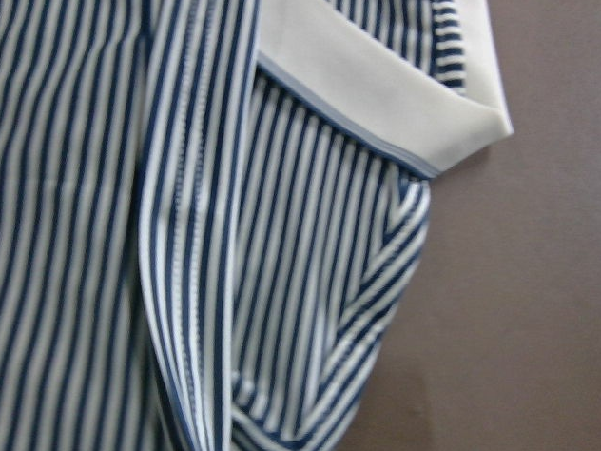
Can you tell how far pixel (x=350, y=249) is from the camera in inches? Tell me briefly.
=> Estimated at 6.7 in.
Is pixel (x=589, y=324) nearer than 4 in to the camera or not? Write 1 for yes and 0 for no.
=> 0
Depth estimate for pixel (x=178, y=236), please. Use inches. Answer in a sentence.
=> I'd say 6.2 in.
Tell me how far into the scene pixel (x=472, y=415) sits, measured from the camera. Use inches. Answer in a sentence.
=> I'd estimate 6.7 in.
